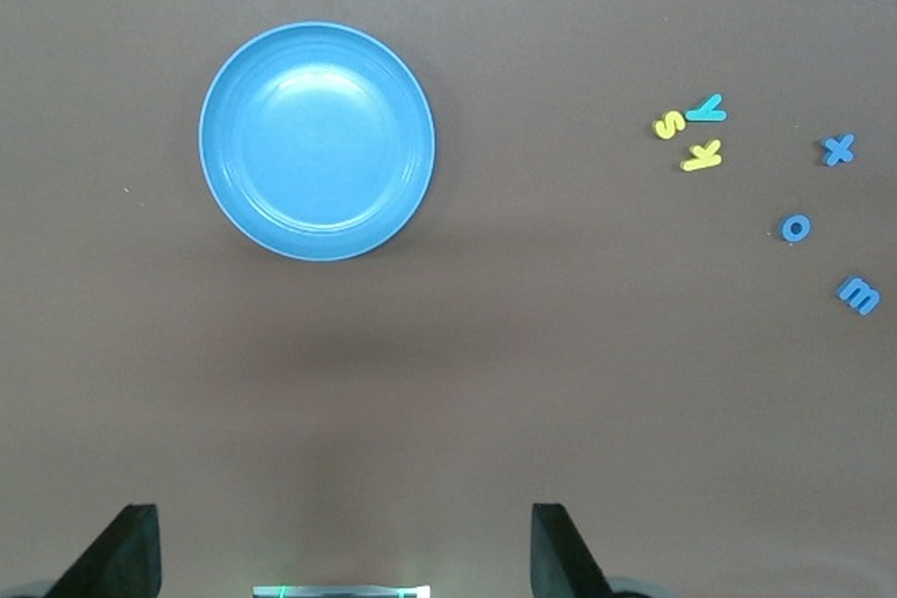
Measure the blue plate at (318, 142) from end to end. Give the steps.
True size: about 19.7 cm
Edges: (317, 23), (317, 261)
Apparent size = 261 - 23 = 238 px
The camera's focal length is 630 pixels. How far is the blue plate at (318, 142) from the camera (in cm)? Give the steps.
Depth = focal length * true size / apparent size = 630 * 19.7 / 238 = 52.1 cm
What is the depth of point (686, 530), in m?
0.67
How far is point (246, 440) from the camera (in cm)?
63.7
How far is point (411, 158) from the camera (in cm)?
54.2
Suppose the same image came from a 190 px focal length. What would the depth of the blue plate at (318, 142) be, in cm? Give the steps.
Depth = focal length * true size / apparent size = 190 * 19.7 / 238 = 15.7 cm
